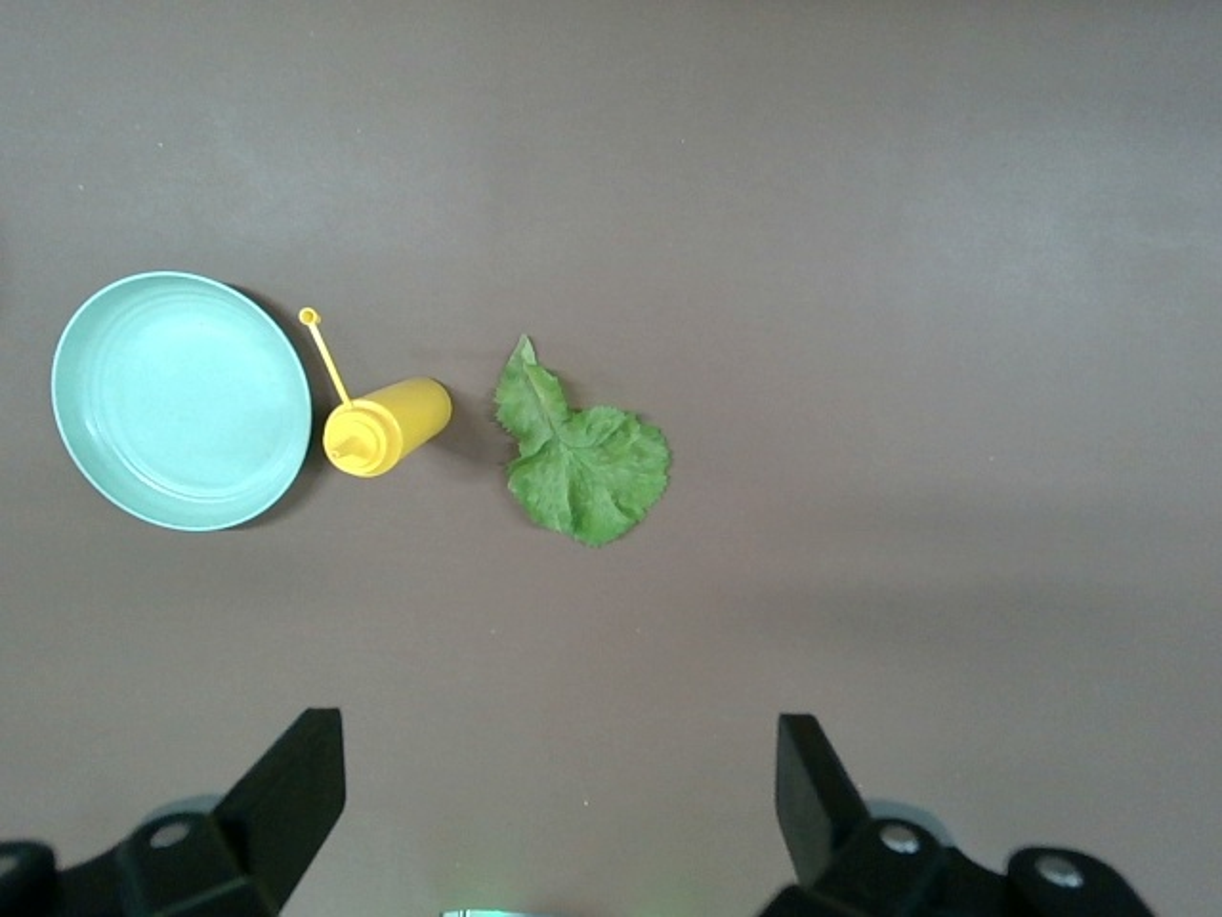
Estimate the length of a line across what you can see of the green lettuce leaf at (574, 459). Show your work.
Real span ~ 14.2 cm
Edge pixels: (497, 406), (646, 509)
Apparent span = sqrt((646 - 497)**2 + (509 - 406)**2) = 181 px
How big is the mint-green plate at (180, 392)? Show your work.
Real span ~ 19.6 cm
Edge pixels: (181, 274), (181, 528)
Apparent span = 528 - 274 = 254 px
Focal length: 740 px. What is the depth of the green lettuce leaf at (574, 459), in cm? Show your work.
Depth = focal length * real span / apparent span = 740 * 14.2 / 181 = 58.1 cm
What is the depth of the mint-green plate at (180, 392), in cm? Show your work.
Depth = focal length * real span / apparent span = 740 * 19.6 / 254 = 57.1 cm
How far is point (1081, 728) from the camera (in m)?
0.62
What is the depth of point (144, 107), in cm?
53.7
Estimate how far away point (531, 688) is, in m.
0.62
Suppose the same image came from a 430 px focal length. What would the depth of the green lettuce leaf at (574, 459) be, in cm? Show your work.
Depth = focal length * real span / apparent span = 430 * 14.2 / 181 = 33.7 cm
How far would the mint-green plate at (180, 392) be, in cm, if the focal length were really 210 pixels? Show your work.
Depth = focal length * real span / apparent span = 210 * 19.6 / 254 = 16.2 cm
